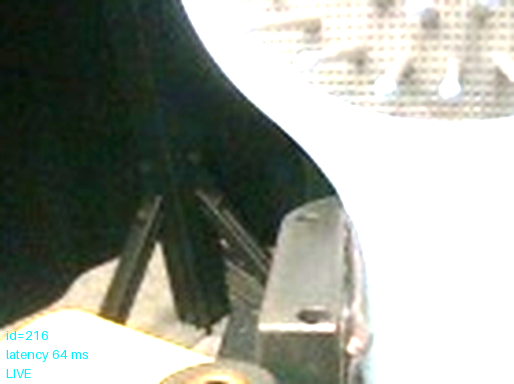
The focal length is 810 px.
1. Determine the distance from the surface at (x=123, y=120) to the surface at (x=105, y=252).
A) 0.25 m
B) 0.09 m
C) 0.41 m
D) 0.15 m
A
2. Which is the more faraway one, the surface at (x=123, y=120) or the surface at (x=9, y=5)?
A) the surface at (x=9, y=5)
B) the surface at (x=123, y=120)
B
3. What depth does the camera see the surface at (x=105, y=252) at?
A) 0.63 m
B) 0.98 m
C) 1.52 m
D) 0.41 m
C
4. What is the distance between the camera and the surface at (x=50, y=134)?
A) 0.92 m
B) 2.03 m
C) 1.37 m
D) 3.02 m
C
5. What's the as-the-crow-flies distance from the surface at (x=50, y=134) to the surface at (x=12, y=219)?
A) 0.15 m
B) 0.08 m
A
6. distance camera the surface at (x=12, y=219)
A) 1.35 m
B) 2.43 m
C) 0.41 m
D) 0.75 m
A
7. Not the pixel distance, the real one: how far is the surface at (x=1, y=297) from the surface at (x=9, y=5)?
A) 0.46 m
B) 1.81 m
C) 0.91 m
A
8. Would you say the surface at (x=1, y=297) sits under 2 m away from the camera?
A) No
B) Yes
B
